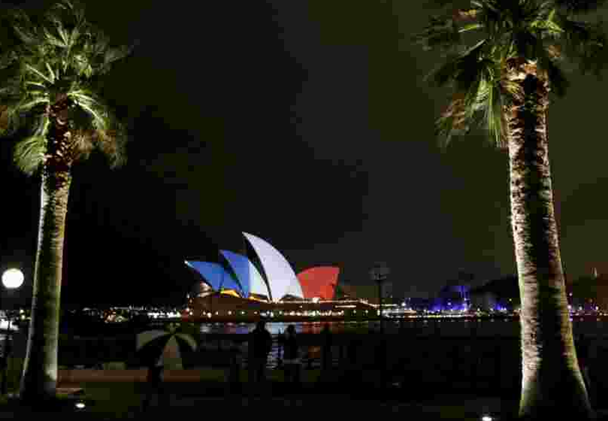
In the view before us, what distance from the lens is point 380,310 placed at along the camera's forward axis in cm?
1456

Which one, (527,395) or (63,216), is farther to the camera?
(63,216)

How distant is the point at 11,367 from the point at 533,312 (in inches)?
458

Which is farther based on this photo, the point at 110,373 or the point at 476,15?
the point at 110,373

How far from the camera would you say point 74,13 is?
14584mm

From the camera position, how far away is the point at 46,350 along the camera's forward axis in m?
13.7

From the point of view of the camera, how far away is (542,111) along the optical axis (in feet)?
37.9

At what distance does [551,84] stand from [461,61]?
1.63 meters

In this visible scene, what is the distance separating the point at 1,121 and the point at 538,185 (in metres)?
11.5

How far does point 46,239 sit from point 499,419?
31.7 ft

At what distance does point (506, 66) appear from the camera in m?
11.7

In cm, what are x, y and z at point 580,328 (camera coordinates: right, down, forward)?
(3344, 1430, 8095)

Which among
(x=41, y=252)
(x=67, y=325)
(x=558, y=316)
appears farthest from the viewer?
(x=67, y=325)

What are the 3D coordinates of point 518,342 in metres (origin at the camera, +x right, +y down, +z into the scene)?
(7.73, 4.74, 24.04)

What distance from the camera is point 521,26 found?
1144cm

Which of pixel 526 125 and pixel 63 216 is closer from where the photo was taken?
pixel 526 125

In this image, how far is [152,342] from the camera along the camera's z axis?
40.2 feet

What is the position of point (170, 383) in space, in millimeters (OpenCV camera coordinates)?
(-3631, 4700, 17934)

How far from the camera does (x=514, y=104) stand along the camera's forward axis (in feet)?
37.9

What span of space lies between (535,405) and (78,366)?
17.1 m

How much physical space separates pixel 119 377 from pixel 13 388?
14.8ft

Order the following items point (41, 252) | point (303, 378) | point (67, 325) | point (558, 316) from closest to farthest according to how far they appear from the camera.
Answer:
point (558, 316), point (41, 252), point (303, 378), point (67, 325)

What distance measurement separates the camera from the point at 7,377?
51.2 feet
